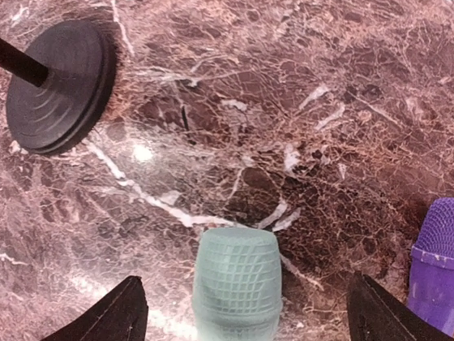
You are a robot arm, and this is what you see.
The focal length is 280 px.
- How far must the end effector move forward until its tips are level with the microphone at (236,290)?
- 0.012 meters.
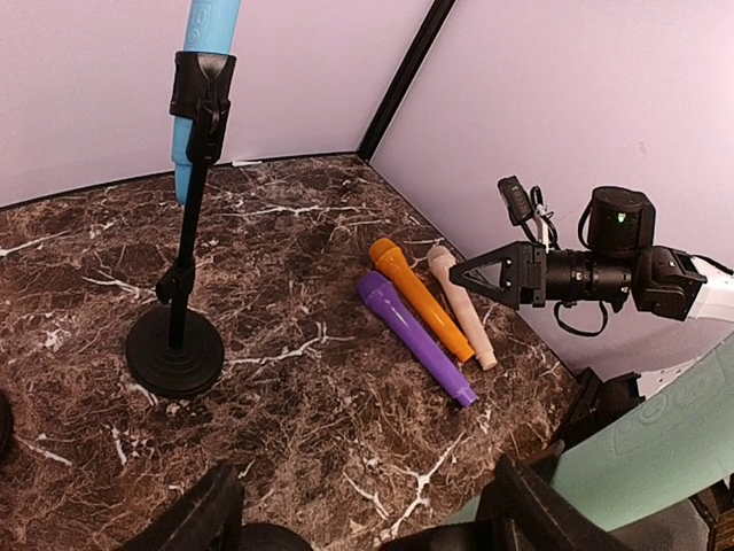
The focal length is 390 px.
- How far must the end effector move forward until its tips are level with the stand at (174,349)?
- 0.254 meters.
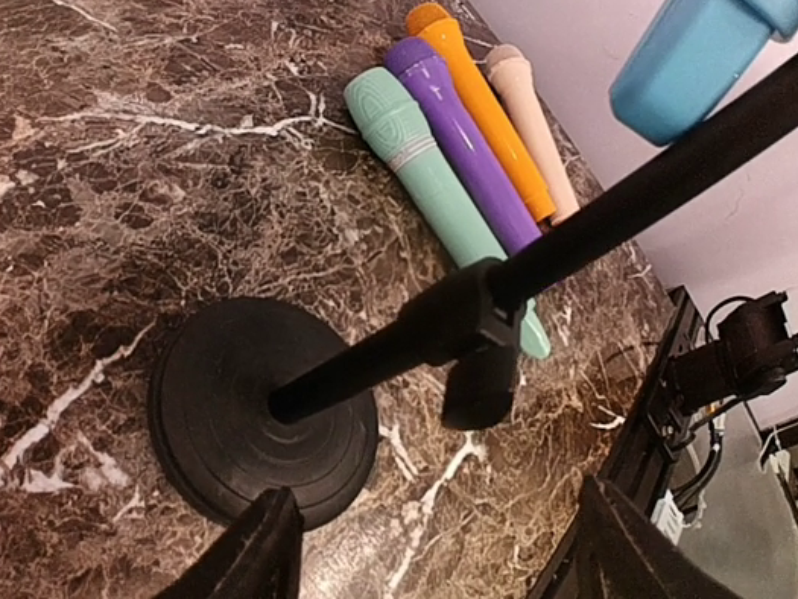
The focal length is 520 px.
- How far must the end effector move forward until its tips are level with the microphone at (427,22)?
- 0.436 meters.
